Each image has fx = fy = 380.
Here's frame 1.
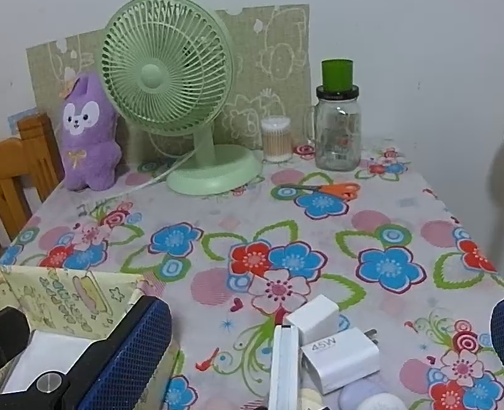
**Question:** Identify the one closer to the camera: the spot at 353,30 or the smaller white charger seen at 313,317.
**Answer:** the smaller white charger seen at 313,317

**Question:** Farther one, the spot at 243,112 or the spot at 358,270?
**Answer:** the spot at 243,112

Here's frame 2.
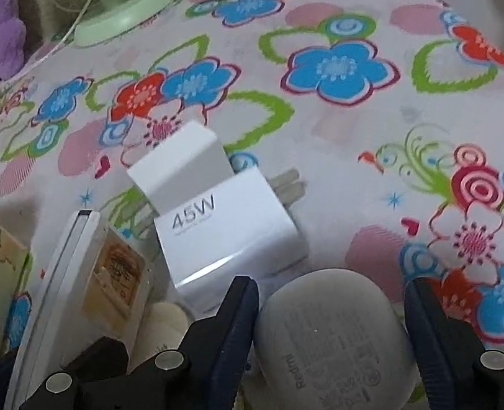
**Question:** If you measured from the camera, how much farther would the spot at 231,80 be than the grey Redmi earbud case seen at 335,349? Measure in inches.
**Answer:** 7.0 inches

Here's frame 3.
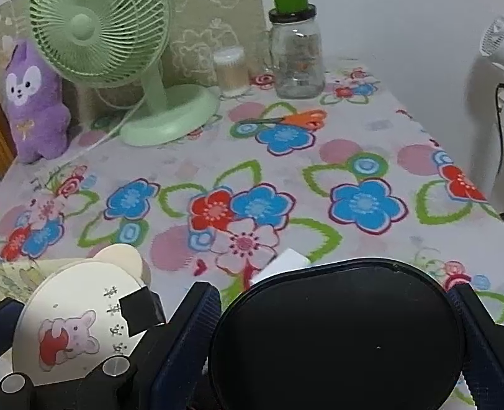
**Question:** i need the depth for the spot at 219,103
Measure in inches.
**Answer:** 24.6 inches

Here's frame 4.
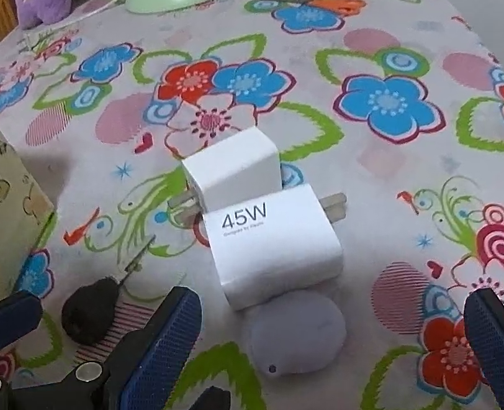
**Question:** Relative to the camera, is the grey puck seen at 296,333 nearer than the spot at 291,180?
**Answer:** yes

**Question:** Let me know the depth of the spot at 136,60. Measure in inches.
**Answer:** 14.1 inches

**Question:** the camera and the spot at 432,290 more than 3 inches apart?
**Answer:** yes

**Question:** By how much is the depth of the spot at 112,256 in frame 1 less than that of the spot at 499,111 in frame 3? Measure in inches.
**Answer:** 4.6 inches

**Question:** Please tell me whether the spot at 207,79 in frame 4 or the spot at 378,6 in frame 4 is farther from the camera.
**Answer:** the spot at 378,6 in frame 4

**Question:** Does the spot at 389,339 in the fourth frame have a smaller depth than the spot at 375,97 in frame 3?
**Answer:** yes

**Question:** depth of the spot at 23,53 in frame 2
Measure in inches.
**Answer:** 22.3 inches

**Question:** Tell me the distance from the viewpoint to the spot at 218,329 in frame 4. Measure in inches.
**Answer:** 6.9 inches

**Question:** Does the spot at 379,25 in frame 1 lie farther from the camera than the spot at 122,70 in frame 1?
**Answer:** yes

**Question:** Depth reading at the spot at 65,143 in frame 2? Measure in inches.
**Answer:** 11.9 inches

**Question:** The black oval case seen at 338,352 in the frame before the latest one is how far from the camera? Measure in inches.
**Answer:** 3.8 inches

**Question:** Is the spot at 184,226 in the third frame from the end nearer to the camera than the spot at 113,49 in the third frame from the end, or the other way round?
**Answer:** the spot at 184,226 in the third frame from the end

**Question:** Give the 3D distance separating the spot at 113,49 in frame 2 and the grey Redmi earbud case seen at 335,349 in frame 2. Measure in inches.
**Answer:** 16.6 inches

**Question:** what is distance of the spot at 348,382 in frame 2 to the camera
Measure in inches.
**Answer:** 3.8 inches

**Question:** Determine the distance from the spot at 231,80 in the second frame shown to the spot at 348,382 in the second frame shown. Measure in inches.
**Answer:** 9.3 inches

